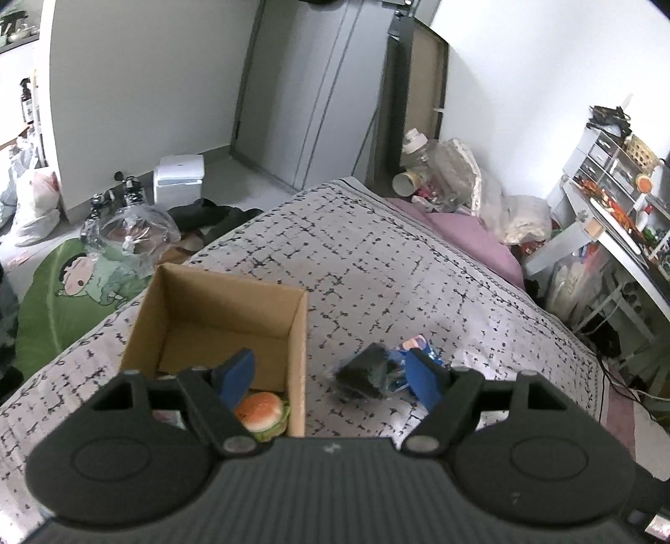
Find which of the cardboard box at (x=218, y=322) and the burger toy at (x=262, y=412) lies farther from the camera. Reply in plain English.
The cardboard box, I'd say.
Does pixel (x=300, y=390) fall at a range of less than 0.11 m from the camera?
No
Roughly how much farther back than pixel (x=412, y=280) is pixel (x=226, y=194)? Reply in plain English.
Approximately 0.786 m.
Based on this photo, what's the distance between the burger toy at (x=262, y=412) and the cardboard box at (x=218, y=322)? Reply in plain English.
About 0.122 m apart.
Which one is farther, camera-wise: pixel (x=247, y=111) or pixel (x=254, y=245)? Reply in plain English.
The more distant is pixel (x=247, y=111).
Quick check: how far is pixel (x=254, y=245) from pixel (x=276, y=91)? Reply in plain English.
Around 1.065 m, point to point.
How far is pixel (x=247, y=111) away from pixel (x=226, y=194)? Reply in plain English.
About 0.445 m apart.
